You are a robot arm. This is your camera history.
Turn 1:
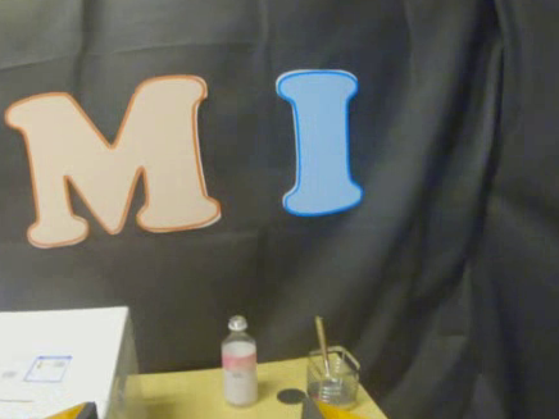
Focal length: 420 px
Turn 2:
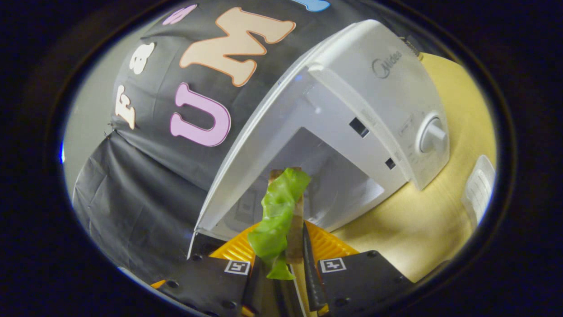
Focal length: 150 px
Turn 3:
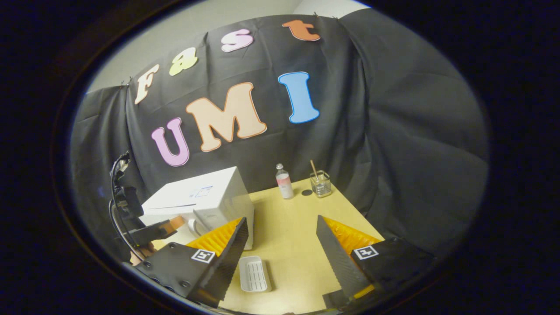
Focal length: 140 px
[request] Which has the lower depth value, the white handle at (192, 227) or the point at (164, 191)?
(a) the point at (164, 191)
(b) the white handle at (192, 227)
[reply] b
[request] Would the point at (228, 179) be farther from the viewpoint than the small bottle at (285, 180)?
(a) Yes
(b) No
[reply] b
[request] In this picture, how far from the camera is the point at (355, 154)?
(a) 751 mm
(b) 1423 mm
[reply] a
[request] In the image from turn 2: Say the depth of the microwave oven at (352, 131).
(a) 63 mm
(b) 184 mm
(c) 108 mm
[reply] c
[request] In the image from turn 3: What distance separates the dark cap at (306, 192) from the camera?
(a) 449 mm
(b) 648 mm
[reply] b
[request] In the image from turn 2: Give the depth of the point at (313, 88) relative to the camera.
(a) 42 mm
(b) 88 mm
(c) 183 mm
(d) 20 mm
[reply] b
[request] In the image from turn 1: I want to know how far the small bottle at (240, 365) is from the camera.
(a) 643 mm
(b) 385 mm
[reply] a
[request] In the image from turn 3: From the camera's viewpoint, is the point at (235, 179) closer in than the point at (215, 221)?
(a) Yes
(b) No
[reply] b
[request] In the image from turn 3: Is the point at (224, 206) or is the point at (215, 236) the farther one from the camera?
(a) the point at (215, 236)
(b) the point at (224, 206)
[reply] b
